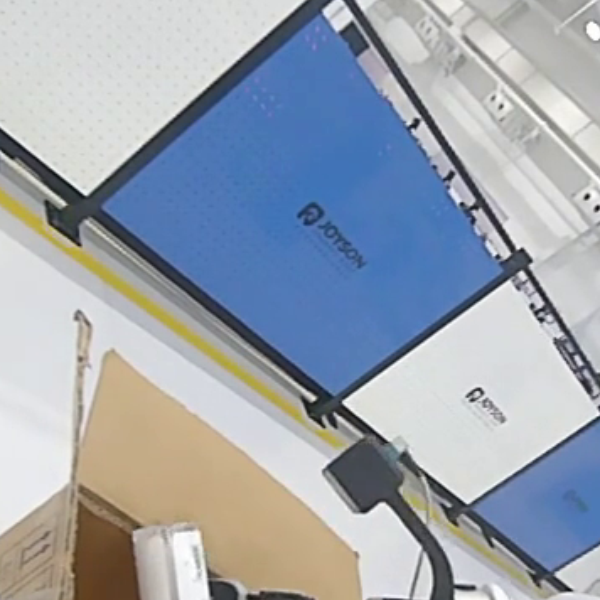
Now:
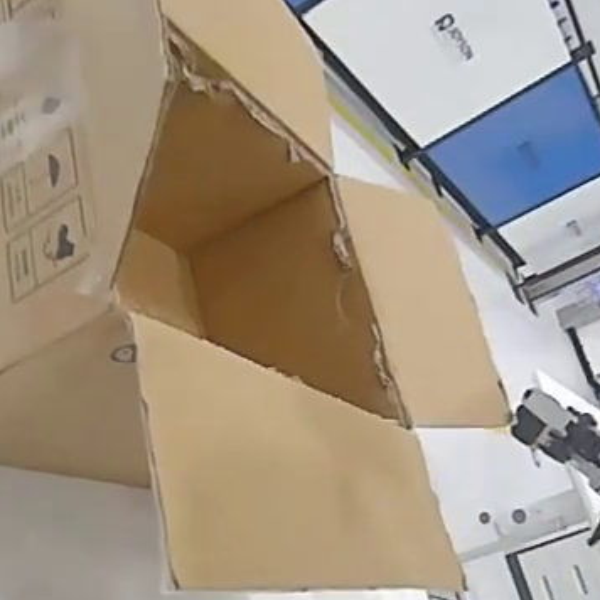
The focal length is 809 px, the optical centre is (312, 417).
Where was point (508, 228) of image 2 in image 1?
[565, 571]
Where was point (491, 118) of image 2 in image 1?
[532, 471]
